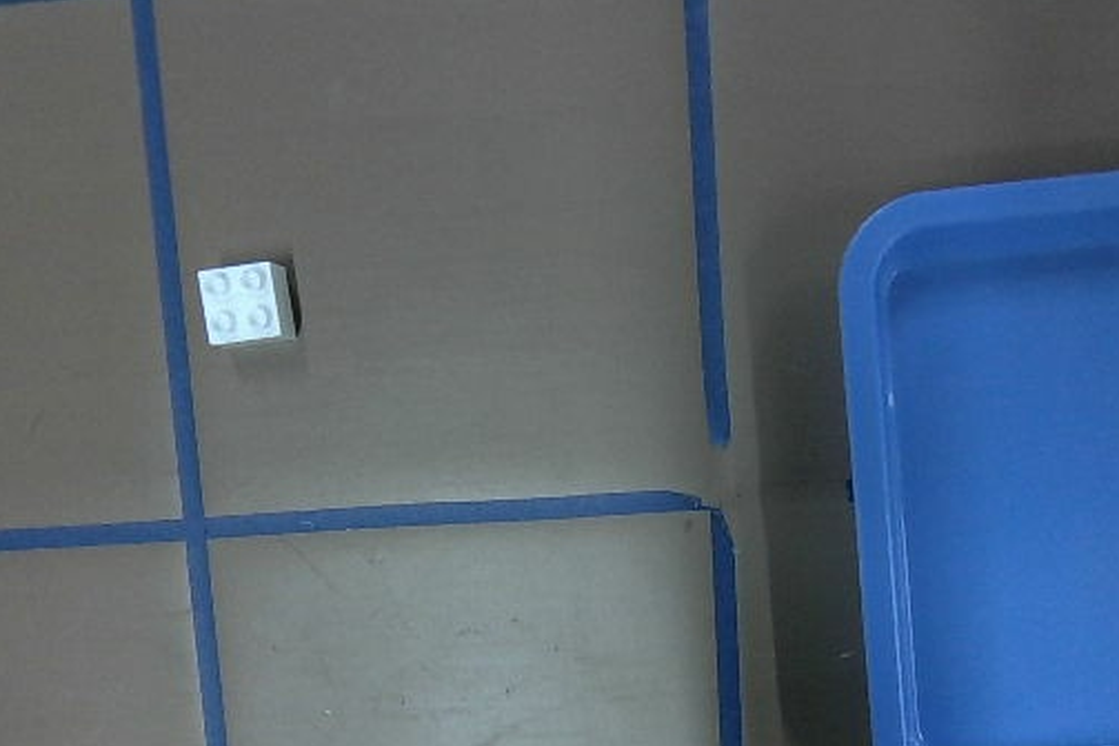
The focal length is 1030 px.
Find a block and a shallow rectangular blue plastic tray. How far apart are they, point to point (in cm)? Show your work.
Block: at (247, 294), depth ~ 44.3 cm
Shallow rectangular blue plastic tray: at (1097, 358), depth ~ 44.5 cm
Gap in the image plane ~ 36.7 cm
Depth gap = 44.5 - 44.3 = 0.2 cm
Straight-line distance = sqrt(gap in the image plane**2 + depth gap**2) = sqrt(36.7**2 + 0.2**2) = 36.7 cm
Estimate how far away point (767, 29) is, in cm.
43.8
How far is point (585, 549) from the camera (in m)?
0.466
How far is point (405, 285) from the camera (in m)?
0.457
